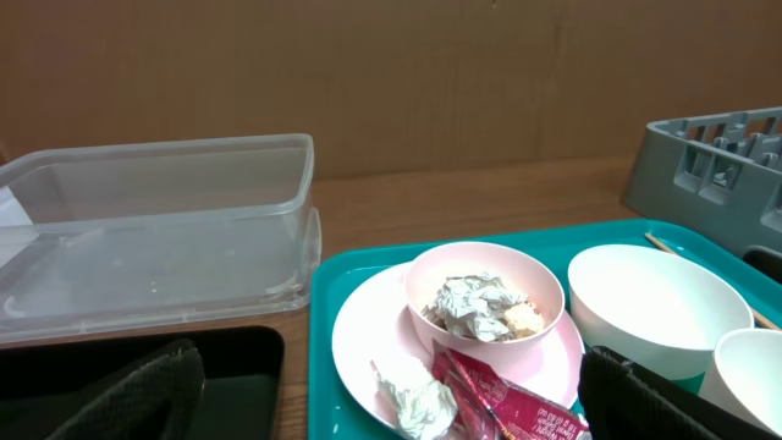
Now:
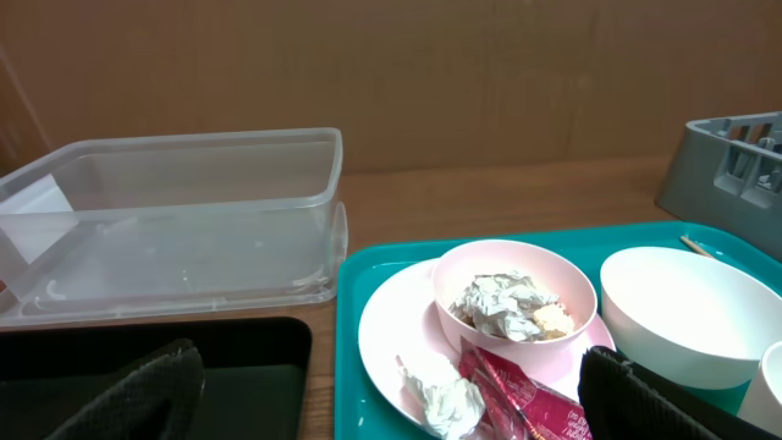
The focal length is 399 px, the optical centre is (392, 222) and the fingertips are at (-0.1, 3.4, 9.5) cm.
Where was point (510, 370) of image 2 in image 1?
[481, 371]
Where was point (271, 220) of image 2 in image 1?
[241, 228]
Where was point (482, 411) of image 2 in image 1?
[454, 412]
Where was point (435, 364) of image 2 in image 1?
[409, 368]
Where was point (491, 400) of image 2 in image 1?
[463, 401]
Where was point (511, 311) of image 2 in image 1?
[480, 313]
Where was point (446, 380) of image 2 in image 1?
[419, 383]
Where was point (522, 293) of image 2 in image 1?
[492, 294]
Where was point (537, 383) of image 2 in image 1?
[507, 382]
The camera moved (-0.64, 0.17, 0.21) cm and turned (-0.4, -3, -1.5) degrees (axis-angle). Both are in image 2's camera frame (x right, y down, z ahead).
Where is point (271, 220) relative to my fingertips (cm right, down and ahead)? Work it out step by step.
In image 1: (241, 228)
Lens distortion: small
Corrected for the turn = (241, 228) rotated by (0.4, 3, 1.5) degrees = (264, 222)
Disparity in x = 264 - 271 = -7 px, too small to triangulate
Depth by eye ≈ 32.3 cm
Right of the camera = (x - centre x) × depth / focal length = (271 - 392) × 32.3 / 399 = -9.8 cm
Down from the camera = (y - centre y) × depth / focal length = (220 - 222) × 32.3 / 399 = -0.2 cm
From the fingertips = (right, down, depth) - fingertips = (-9.8, -0.2, 32.3) - (-0.1, 3.4, 9.5) = (-9.7, -3.6, 22.8) cm
Between the fingers? no
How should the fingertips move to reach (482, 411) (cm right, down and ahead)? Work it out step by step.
In image 1: (454, 412)
Lens distortion: small
Corrected for the turn = (454, 412) rotated by (0.4, 3, 1.5) degrees = (470, 412)
Disparity in x = 470 - 482 = -12 px
Pixels from centre = 470 - 392 = 78 px
Depth = (focal length × move right - pixels from centre × move ahead) / disparity = (399 × (-0.64) - 78 × 0.21) / (-12) = (-255.36 - 16.38) / (-12) = -271.74 / (-12) = 22.6 cm
Right of the camera = (x - centre x) × depth / focal length = (482 - 392) × 22.6 / 399 = 5.1 cm
Down from the camera = (y - centre y) × depth / focal length = (411 - 222) × 22.6 / 399 = 10.7 cm
From the fingertips = (right, down, depth) - fingertips = (5.1, 10.7, 22.6) - (-0.1, 3.4, 9.5) = (5.2, 7.3, 13.1) cm
Between the fingers? no
